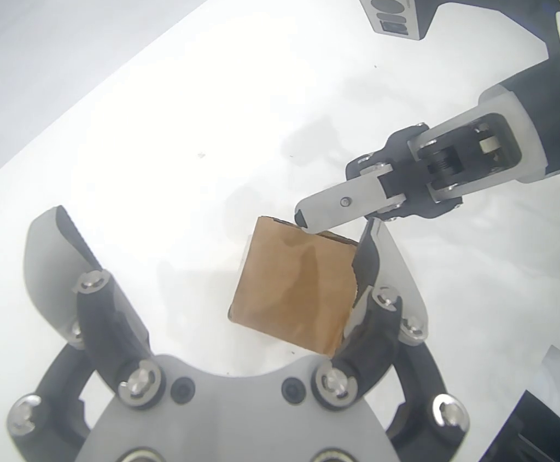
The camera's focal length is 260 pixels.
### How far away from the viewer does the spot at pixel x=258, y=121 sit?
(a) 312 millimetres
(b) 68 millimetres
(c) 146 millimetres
a

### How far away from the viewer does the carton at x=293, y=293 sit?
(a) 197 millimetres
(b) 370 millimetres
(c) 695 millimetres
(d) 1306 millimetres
a

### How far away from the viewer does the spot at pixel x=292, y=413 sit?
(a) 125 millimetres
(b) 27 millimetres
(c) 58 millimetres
c

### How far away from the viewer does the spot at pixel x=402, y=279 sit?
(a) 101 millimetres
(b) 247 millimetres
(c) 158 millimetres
a

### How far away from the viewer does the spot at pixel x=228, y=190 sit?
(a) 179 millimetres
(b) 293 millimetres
b

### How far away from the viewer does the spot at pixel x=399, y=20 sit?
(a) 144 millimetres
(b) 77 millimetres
a

